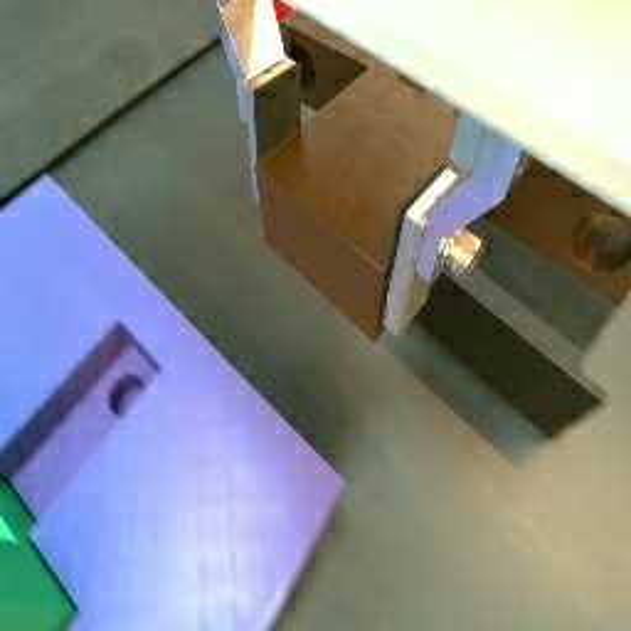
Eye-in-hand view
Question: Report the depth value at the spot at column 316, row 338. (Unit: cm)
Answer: roughly 26.8 cm

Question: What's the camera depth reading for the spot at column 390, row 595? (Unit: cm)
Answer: roughly 20.9 cm

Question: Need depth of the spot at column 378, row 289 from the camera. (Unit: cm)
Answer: roughly 13.3 cm

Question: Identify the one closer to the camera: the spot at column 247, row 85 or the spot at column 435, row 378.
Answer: the spot at column 247, row 85

